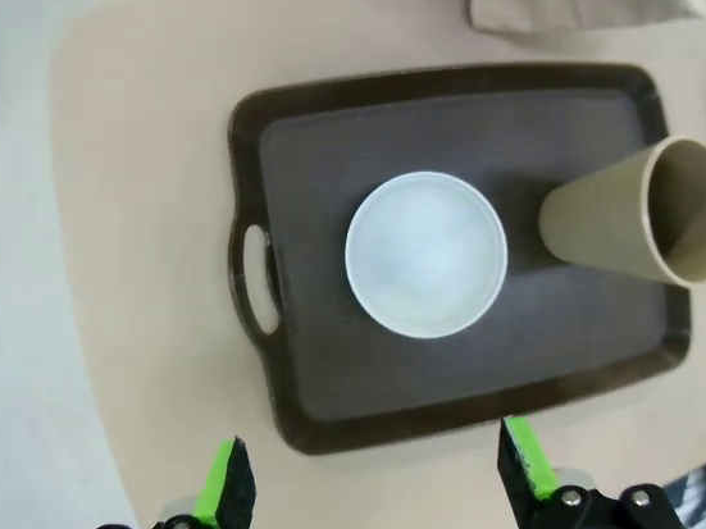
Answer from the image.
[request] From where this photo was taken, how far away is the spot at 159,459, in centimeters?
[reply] 35.1 cm.
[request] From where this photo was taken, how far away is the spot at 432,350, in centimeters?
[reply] 37.8 cm.
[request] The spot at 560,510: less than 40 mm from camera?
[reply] No.
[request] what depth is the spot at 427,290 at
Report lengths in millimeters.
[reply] 353 mm.
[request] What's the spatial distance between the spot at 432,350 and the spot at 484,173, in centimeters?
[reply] 15.5 cm.
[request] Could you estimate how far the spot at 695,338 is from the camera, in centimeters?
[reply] 40.7 cm.
